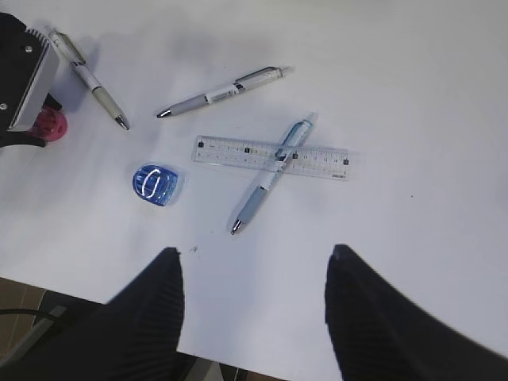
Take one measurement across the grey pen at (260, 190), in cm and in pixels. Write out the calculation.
Real size ~ 14.9 cm
Edge pixels: (232, 233), (312, 113)
Apparent size = sqrt((312 - 232)**2 + (233 - 113)**2) = 144 px
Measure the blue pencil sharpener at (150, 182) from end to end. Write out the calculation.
Real size ~ 4.2 cm
Edge pixels: (134, 178), (176, 190)
Apparent size = sqrt((176 - 134)**2 + (190 - 178)**2) = 44 px
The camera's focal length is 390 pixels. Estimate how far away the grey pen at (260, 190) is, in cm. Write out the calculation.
Distance from the camera = focal length * real size / apparent size = 390 * 14.9 / 144 = 40.4 cm
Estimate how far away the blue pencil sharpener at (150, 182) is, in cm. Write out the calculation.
Distance from the camera = focal length * real size / apparent size = 390 * 4.2 / 44 = 37.2 cm
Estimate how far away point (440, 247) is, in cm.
38.1
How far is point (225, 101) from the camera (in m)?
0.412
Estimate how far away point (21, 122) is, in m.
0.284
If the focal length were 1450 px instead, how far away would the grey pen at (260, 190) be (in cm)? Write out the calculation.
Distance from the camera = focal length * real size / apparent size = 1450 * 14.9 / 144 = 150.0 cm
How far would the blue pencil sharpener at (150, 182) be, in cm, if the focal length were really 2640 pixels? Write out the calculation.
Distance from the camera = focal length * real size / apparent size = 2640 * 4.2 / 44 = 252.0 cm
